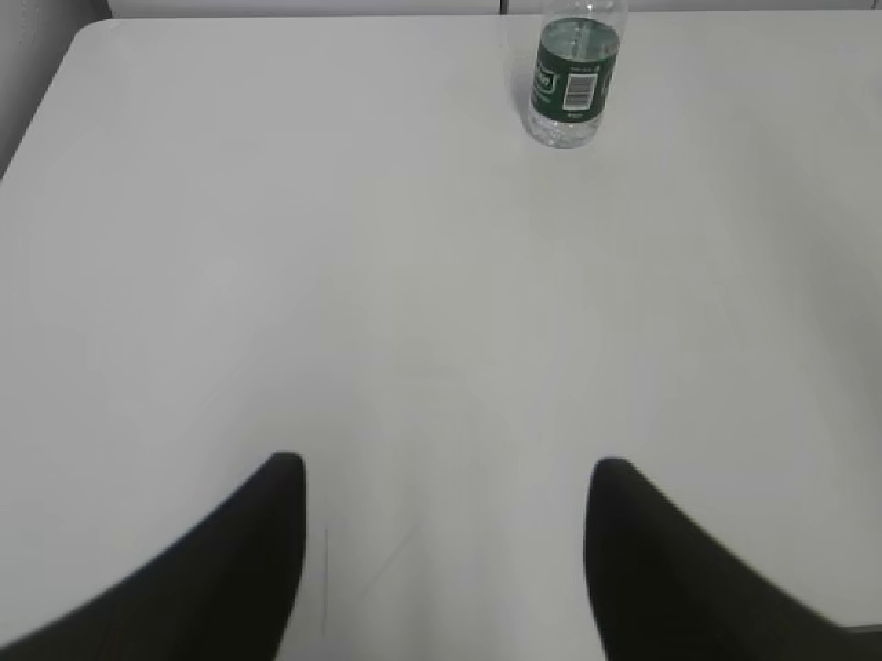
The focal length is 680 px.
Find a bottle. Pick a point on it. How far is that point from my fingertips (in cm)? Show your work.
Where the fingertips would meet: pixel (453, 486), depth ≈ 12.0 cm
Bottle: pixel (580, 37), depth ≈ 47.1 cm
Ahead = object depth − fingertip depth = 47.1 − 12.0 = 35.1 cm
Right of the fingertips ≈ 9.4 cm
Down from the fingertips ≈ -21.8 cm
Straight-line distance = √(ahead² + right² + down²) = √(35.1² + 9.4² + (-21.8)²) = 42.4 cm
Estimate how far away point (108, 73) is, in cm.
59.5
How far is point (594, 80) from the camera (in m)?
0.490
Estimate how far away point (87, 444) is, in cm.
36.5
